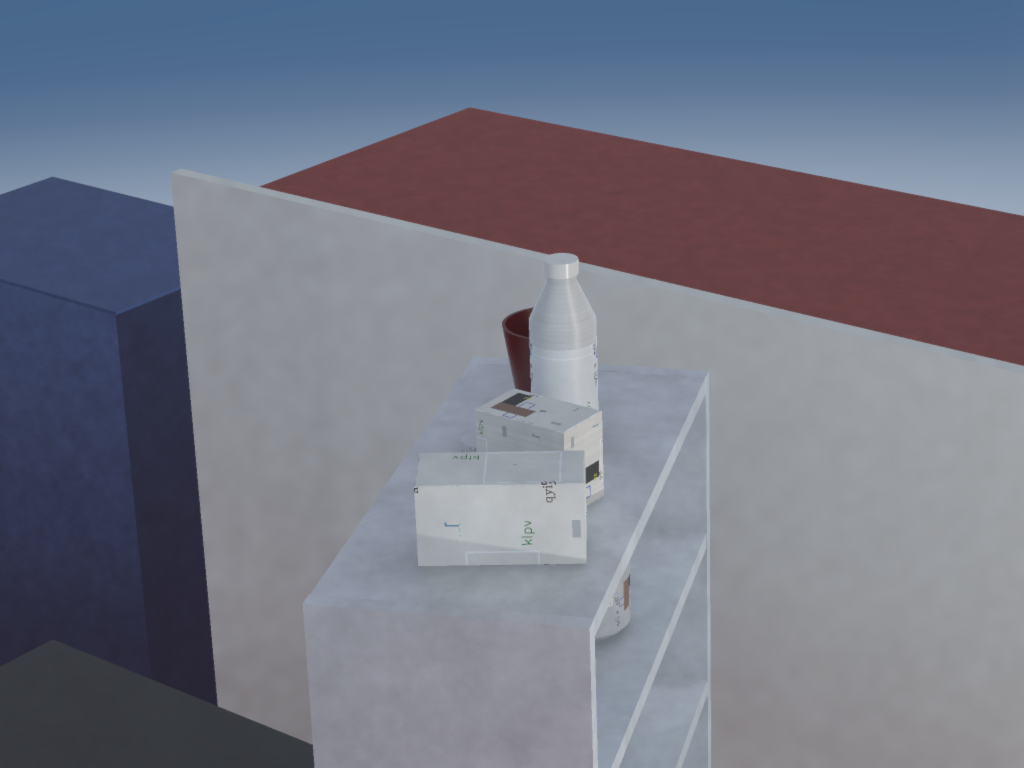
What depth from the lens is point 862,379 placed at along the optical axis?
280.7cm

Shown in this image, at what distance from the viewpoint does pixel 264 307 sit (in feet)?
11.114

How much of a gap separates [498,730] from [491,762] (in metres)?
0.031

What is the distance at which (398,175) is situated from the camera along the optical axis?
25.614 feet

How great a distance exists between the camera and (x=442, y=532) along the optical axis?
206.9 cm

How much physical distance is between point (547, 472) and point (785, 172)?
5.733 meters

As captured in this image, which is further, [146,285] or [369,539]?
[146,285]

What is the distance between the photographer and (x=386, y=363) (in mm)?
3275

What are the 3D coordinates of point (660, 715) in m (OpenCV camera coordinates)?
(0.144, 0.322, 2.496)

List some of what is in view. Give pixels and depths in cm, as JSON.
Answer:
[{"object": "box", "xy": [501, 508], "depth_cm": 205.9}]

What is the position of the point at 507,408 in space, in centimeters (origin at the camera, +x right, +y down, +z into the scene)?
(-0.4, 2.1, 217.5)

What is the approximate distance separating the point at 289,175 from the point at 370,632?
5908 millimetres

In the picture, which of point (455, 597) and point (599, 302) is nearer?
point (455, 597)

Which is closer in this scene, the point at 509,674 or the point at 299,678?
the point at 509,674

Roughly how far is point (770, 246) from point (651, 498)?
4959 millimetres

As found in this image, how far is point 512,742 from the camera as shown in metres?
2.029

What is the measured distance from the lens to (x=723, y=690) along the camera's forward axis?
3086 millimetres

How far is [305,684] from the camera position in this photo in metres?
3.585
